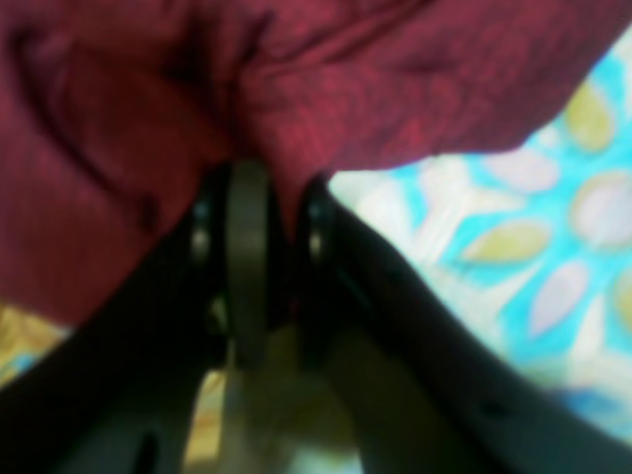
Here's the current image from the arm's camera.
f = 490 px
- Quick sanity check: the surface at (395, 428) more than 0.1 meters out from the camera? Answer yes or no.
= No.
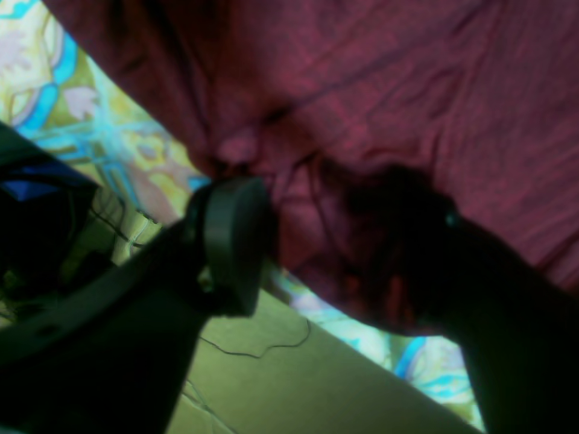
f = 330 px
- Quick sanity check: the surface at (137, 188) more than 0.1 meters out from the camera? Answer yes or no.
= Yes.
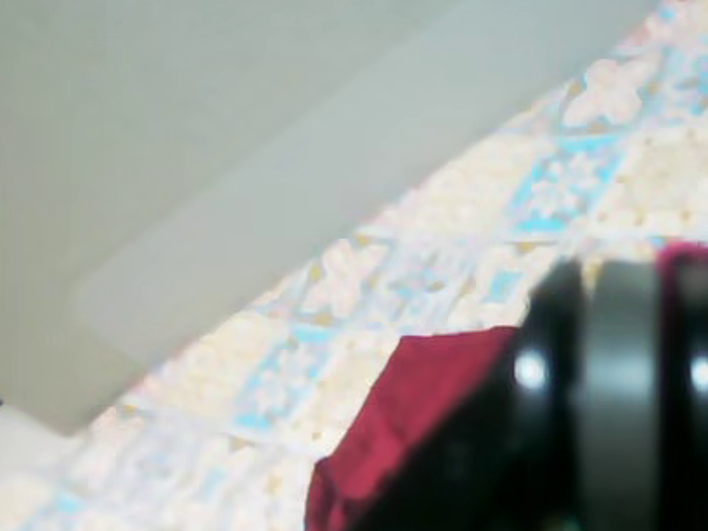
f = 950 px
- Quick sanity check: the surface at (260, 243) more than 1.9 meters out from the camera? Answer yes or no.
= No.
